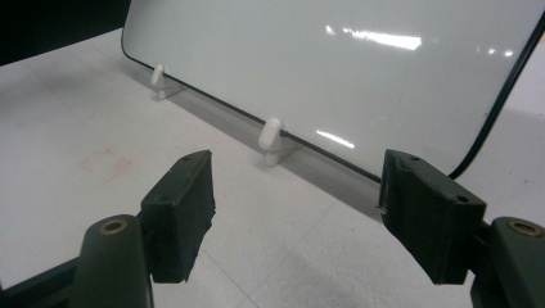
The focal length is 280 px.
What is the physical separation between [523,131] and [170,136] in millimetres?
284

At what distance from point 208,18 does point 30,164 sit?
206 mm

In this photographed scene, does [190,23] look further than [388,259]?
Yes

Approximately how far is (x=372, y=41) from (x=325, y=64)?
0.030m

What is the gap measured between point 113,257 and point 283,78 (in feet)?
0.539

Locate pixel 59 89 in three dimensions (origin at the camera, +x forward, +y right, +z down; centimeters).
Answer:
(35.5, -27.1, -8.3)

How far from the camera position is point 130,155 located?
24.0cm

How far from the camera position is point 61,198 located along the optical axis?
0.212 metres

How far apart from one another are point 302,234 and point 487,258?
11.1 cm

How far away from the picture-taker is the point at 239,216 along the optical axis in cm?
18.1

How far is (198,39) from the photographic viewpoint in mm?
259

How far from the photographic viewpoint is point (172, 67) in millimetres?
282

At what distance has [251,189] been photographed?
198mm

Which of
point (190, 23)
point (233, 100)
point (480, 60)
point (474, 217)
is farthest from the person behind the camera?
point (190, 23)

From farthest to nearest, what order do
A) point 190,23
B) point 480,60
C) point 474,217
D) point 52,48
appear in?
1. point 52,48
2. point 190,23
3. point 480,60
4. point 474,217

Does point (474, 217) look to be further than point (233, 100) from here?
No

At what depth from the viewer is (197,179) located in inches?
3.29

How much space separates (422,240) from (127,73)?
396 millimetres

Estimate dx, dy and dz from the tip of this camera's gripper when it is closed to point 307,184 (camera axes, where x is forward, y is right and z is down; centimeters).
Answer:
(8.2, 1.6, 1.5)

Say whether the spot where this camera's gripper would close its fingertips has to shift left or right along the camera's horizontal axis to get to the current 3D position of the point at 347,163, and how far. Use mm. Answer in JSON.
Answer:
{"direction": "right", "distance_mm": 37}

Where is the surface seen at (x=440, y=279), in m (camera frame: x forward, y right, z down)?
(0.072, 0.044, 0.033)

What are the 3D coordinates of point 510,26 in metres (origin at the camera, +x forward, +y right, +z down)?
(0.124, 0.107, -0.057)

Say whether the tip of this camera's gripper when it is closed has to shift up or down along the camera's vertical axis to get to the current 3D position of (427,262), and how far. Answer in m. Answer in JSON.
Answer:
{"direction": "down", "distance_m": 0.023}

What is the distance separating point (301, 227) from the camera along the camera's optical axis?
0.170 metres

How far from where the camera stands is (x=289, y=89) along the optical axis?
19.4cm

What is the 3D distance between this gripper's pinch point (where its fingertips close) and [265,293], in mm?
74
